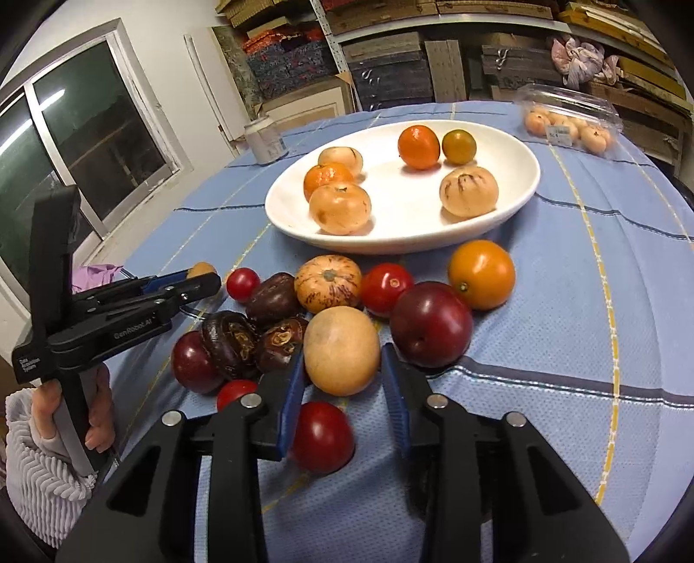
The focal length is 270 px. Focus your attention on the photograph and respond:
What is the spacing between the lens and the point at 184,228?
14.75 inches

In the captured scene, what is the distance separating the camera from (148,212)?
1.04 m

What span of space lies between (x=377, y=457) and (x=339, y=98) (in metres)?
1.41

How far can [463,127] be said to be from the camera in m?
0.25

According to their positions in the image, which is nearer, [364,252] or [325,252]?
[364,252]

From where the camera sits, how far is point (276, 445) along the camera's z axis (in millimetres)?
62

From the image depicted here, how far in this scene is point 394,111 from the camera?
1.535 feet

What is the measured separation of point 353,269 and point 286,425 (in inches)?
3.94

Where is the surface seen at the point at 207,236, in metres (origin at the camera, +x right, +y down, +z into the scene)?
(-0.180, -0.065, 0.319)

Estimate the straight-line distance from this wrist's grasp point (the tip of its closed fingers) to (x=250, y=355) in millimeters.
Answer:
53

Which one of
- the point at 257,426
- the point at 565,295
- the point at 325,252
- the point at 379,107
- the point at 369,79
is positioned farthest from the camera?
the point at 379,107

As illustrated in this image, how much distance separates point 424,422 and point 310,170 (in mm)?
213

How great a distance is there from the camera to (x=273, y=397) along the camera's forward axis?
0.267ft

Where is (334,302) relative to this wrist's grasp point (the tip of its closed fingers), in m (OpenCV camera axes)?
(-0.006, -0.027, 0.017)

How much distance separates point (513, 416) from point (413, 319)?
0.199 ft

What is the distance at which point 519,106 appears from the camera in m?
0.26

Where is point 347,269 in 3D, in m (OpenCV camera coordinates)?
(0.002, -0.009, 0.152)

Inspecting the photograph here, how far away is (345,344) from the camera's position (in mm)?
108

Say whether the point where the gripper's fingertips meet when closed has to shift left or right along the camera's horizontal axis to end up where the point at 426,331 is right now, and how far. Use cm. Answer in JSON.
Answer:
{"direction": "right", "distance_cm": 3.5}

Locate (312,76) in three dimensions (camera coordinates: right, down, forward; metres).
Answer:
(-0.169, -1.169, 1.153)

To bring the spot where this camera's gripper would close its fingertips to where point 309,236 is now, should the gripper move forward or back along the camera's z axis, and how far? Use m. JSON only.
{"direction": "forward", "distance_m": 0.036}

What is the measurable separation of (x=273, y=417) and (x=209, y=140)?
1.60 metres

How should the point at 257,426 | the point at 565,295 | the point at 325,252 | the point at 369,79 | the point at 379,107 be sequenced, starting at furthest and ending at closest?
the point at 379,107 → the point at 369,79 → the point at 325,252 → the point at 565,295 → the point at 257,426

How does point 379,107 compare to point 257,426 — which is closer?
point 257,426

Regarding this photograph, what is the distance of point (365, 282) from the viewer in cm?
14.7

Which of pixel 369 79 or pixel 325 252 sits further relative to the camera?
pixel 369 79

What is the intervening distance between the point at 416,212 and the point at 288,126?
4.724ft
